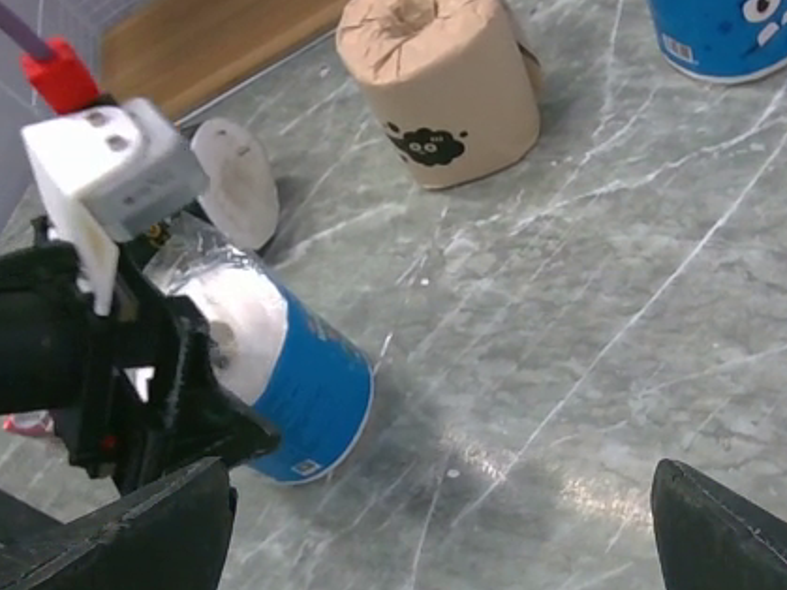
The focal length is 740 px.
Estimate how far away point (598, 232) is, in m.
0.478
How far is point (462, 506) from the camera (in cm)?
44.5
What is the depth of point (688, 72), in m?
0.489
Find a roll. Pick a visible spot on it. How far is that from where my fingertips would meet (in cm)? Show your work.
Where the fingertips would meet: at (438, 478), depth: about 14.9 cm
Roll: at (444, 66), depth: about 43.8 cm
Forward = object depth - fingertip depth = 43.8 - 14.9 = 28.9 cm
Right of the fingertips: about -0.7 cm
Down from the fingertips: about -20.9 cm
Total distance = sqrt(forward^2 + right^2 + down^2) = sqrt(28.9^2 + (-0.7)^2 + (-20.9)^2) = 35.7 cm
